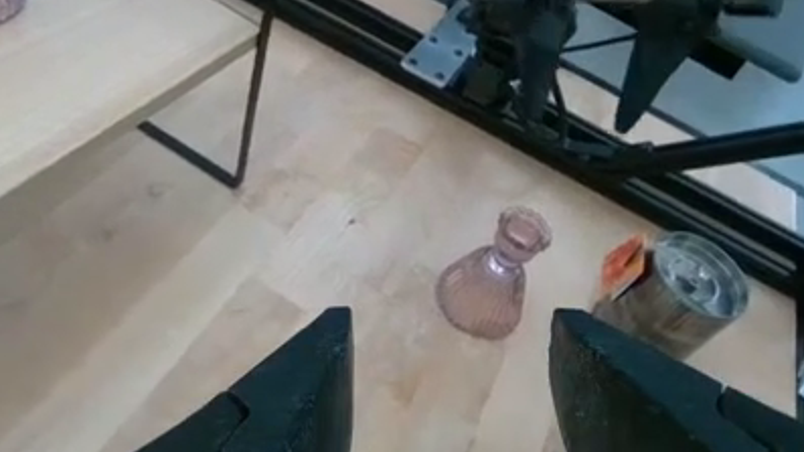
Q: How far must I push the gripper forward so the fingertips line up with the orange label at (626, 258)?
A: The orange label at (626, 258): 356 millimeters.
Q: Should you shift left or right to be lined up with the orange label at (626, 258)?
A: Right!
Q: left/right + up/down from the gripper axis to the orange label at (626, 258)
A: Move 169 millimeters to the right and 145 millimeters down.
